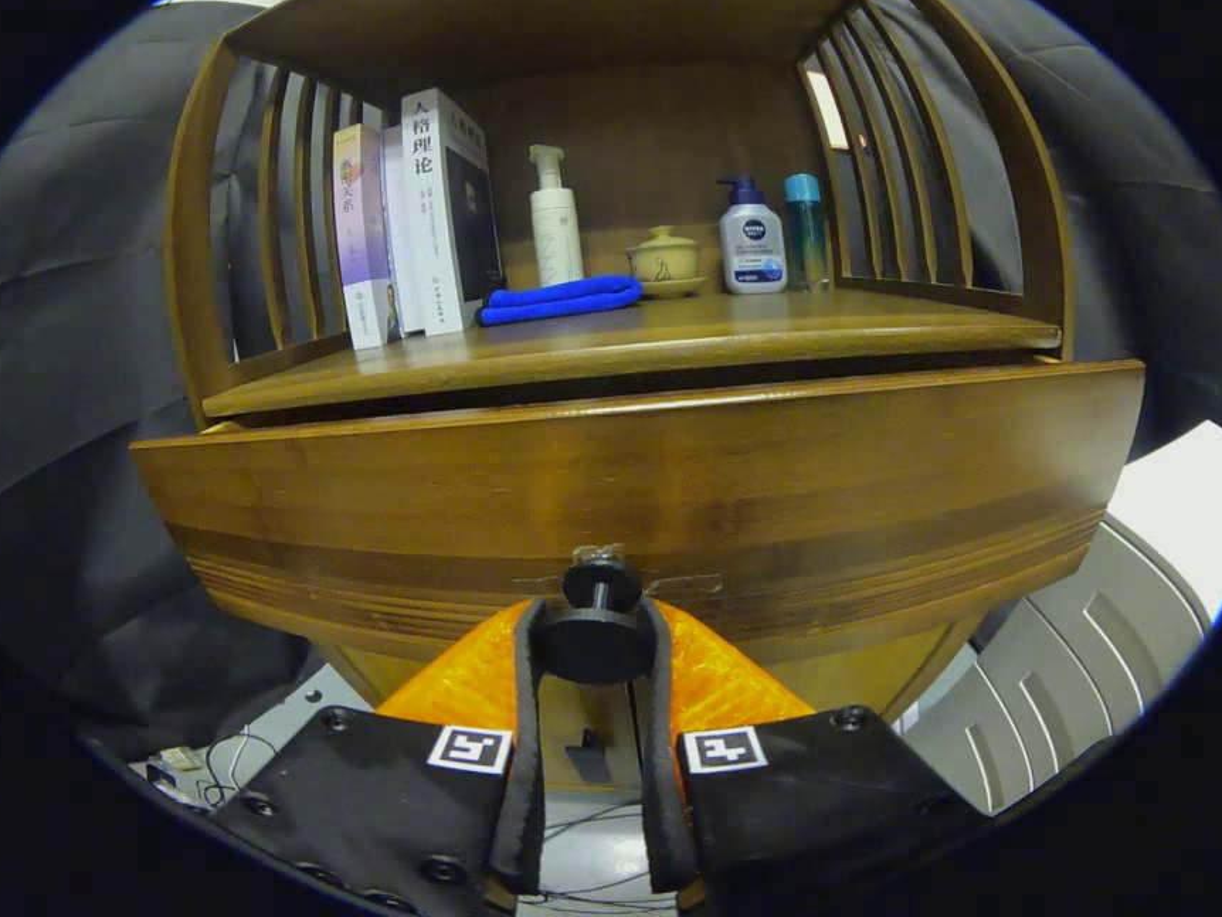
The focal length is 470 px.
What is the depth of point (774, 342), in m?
0.187
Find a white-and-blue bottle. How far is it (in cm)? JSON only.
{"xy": [752, 238], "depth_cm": 39.1}
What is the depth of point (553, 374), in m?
0.192
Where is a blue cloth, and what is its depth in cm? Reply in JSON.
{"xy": [607, 291], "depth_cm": 36.1}
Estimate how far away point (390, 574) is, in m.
0.169
